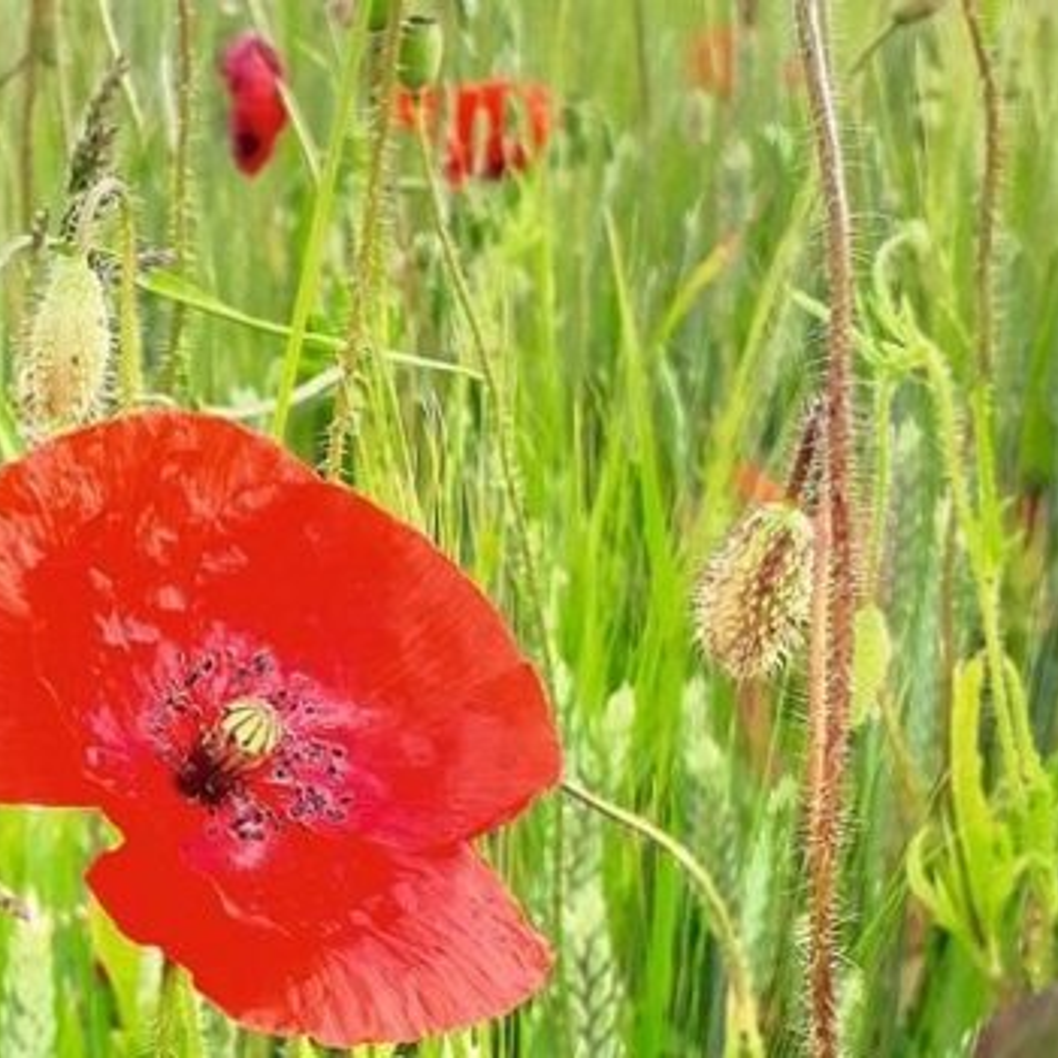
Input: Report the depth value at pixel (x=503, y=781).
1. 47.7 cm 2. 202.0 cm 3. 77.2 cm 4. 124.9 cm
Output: 1.
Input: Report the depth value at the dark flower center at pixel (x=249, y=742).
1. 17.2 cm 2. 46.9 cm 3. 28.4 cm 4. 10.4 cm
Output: 2.
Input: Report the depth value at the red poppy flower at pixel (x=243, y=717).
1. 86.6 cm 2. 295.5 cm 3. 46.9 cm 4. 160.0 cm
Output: 3.
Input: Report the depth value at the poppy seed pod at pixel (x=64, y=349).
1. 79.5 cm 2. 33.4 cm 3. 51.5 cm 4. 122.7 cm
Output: 3.
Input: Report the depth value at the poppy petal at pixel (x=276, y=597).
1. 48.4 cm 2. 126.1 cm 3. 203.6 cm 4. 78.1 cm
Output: 1.
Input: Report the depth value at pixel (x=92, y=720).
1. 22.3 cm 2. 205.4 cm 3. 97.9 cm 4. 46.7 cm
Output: 4.
